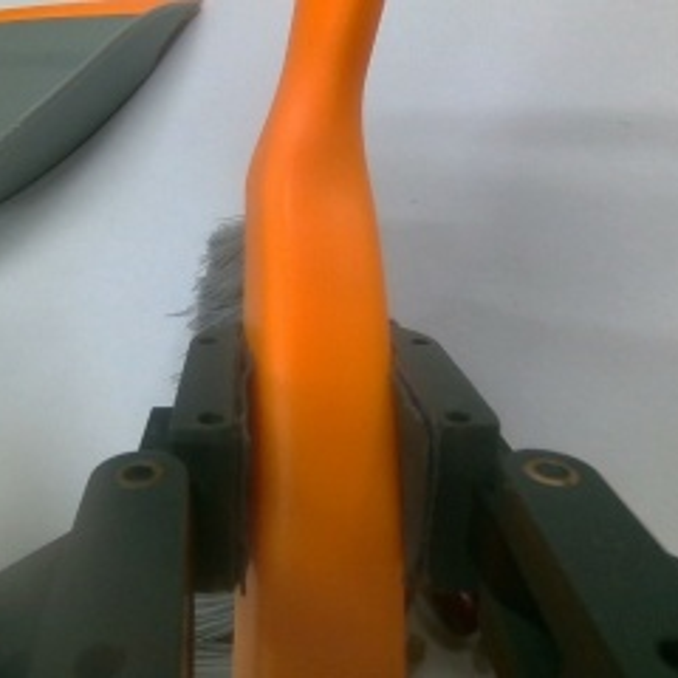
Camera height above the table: 0.13 meters
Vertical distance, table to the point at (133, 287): 0.00 meters
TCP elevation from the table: 0.04 meters
